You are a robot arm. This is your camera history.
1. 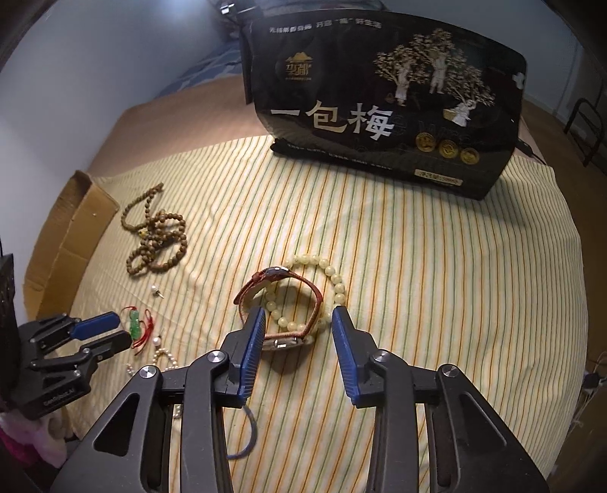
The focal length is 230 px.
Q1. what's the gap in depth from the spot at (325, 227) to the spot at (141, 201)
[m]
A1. 0.073 meters

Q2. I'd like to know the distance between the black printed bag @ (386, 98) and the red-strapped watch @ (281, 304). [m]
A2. 0.180 meters

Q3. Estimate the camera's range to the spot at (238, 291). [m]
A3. 0.183 meters

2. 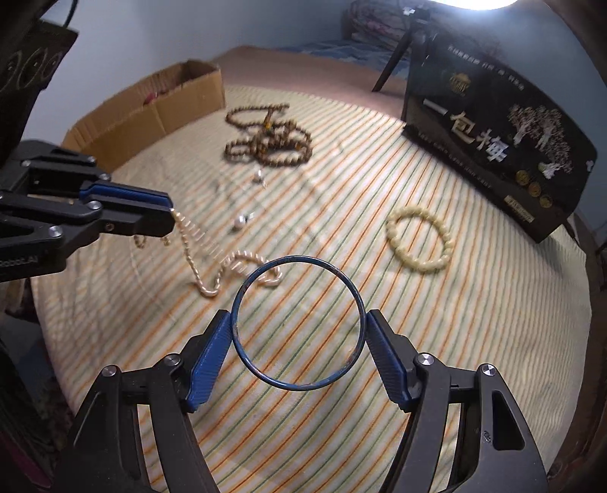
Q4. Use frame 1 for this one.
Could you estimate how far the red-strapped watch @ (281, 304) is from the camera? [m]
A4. 0.173 meters

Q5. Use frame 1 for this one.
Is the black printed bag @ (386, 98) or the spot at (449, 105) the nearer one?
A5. the spot at (449, 105)

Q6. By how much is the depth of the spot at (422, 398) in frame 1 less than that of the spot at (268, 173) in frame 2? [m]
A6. 0.143 meters

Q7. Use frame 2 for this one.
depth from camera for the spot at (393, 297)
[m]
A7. 0.147 meters

